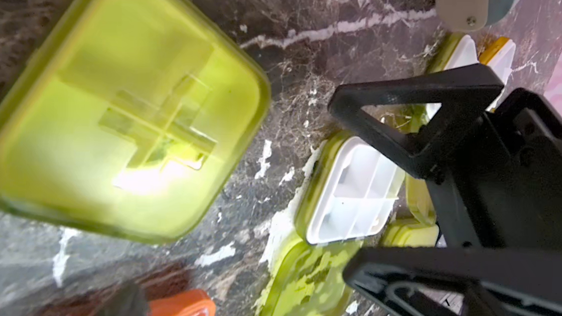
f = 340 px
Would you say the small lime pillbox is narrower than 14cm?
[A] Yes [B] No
A
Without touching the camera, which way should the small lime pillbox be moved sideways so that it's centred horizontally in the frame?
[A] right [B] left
A
